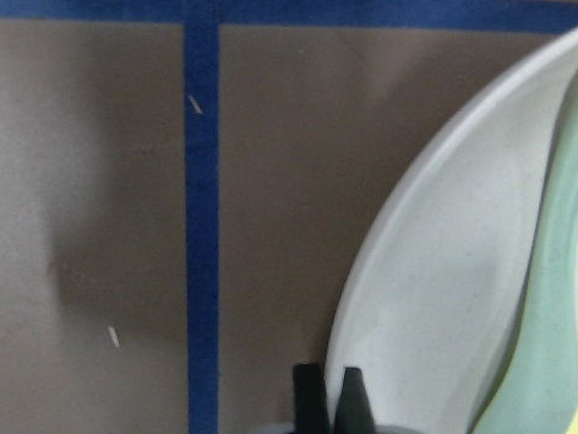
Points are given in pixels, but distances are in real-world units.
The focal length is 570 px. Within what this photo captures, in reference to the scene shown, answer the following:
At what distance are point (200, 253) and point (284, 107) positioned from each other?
0.052 metres

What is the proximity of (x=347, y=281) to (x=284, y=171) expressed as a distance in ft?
0.142

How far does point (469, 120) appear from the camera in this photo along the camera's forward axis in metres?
0.166

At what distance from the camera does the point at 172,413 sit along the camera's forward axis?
0.627 ft

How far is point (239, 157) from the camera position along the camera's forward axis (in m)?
0.172

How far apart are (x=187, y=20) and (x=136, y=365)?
10.7 centimetres

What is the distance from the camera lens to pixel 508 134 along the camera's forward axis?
0.171 m

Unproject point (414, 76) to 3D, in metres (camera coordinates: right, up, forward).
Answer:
(0.040, 0.044, 0.181)

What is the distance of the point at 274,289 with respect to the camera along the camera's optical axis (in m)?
0.189

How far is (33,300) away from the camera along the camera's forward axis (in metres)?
0.167

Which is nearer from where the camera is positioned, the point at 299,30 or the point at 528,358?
the point at 299,30

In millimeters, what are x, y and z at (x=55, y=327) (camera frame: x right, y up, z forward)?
(-70, -34, 172)

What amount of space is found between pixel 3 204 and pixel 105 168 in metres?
0.029

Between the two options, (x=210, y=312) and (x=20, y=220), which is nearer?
(x=20, y=220)

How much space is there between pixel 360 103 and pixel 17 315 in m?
0.121

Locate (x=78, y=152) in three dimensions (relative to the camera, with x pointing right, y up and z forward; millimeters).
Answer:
(-59, 18, 159)

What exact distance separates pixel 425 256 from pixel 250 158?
6.2 centimetres

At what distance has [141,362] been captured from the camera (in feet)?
0.600

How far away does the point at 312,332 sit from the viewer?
19.8cm

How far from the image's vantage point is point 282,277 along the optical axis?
0.188m

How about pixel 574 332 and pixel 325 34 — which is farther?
pixel 574 332
